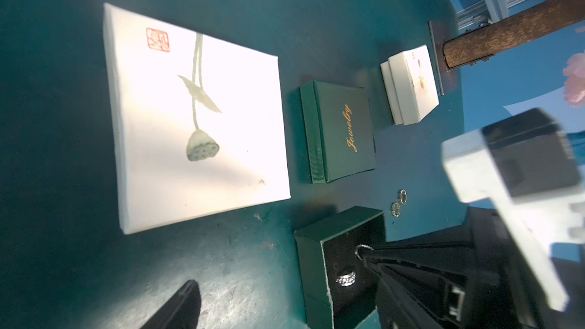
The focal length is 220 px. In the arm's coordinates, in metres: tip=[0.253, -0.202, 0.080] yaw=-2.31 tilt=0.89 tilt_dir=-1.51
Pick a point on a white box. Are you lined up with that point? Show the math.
White box: pixel (189, 173)
Going straight down, the gripper lands at: (223, 244)
Offset right in the image: about -0.034 m
Offset up in the image: about 0.042 m
Image right, in the arm's axes = (cos(yaw), sin(yaw)) = (cos(-2.31), sin(-2.31)) = (-0.674, -0.739)
Image up, in the arm's axes = (-sin(yaw), cos(yaw)) = (0.739, -0.674)
Move = offset right * image right + offset up * image up = -0.034 * (-0.674, -0.739) + 0.042 * (0.739, -0.674) = (0.054, -0.003) m
New position = tip + move = (0.253, -0.202) + (0.054, -0.003) = (0.307, -0.205) m
Distance to move = sqrt(0.054^2 + (-0.003)^2) = 0.054 m
Lined up (within 0.02 m)? 0.054 >= 0.02, so no
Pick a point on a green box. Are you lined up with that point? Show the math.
Green box: pixel (335, 106)
Going straight down, the gripper lands at: (223, 244)
Offset right in the image: about 0.092 m
Offset up in the image: about 0.102 m
Image right, in the arm's axes = (cos(yaw), sin(yaw)) = (cos(-2.31), sin(-2.31)) = (-0.674, -0.739)
Image up, in the arm's axes = (-sin(yaw), cos(yaw)) = (0.739, -0.674)
Move = offset right * image right + offset up * image up = 0.092 * (-0.674, -0.739) + 0.102 * (0.739, -0.674) = (0.013, -0.137) m
New position = tip + move = (0.253, -0.202) + (0.013, -0.137) = (0.266, -0.339) m
Distance to move = sqrt(0.013^2 + (-0.137)^2) = 0.138 m
Lined up (within 0.02 m)? 0.138 >= 0.02, so no
